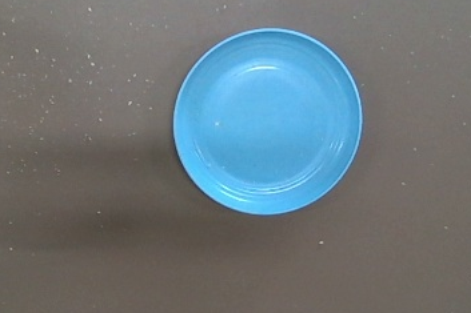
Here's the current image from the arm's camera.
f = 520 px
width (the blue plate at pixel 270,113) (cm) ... 19.7
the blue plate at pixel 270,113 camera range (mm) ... 554
